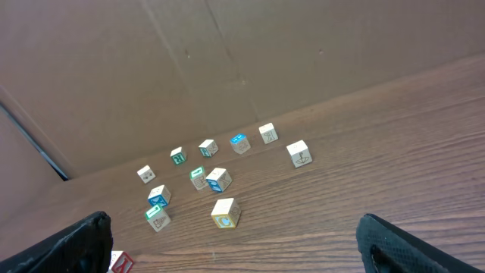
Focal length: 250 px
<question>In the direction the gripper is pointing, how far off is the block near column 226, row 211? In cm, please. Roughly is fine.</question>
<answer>20 cm</answer>
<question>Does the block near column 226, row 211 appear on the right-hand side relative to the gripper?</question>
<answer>Nope</answer>
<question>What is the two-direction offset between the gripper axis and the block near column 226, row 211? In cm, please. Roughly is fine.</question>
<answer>2 cm left; 17 cm down</answer>
